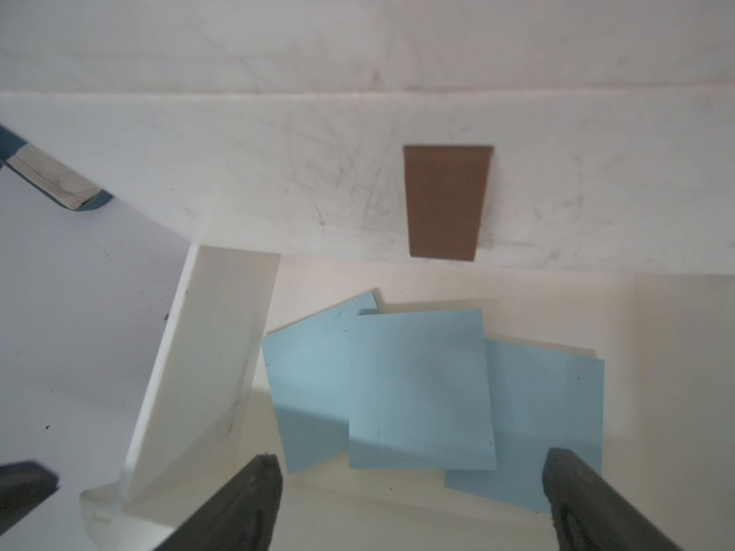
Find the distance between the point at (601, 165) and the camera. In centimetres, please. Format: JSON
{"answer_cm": 7}
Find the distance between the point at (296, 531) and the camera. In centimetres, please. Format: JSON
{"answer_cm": 14}
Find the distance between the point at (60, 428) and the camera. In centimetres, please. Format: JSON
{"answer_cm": 30}
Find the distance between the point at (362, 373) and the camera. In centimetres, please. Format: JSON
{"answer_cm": 18}
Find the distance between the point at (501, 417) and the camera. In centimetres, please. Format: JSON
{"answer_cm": 17}
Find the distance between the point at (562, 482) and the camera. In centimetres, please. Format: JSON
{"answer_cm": 8}
